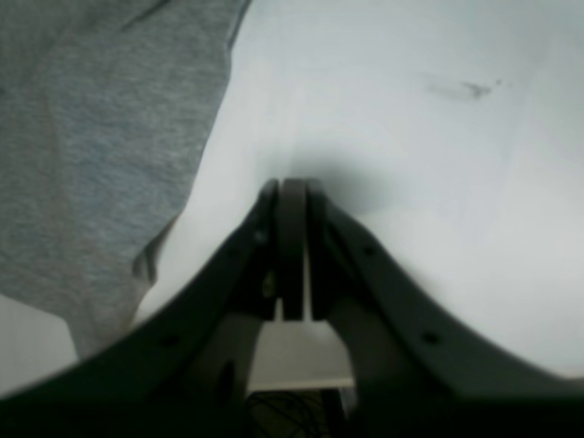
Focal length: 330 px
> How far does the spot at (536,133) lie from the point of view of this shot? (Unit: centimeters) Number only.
8.6
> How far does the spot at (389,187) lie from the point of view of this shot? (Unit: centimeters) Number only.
10.3
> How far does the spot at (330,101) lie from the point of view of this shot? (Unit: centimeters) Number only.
11.1
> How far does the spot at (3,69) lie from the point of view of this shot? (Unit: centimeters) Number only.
19.1
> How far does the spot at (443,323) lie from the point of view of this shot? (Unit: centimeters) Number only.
6.0
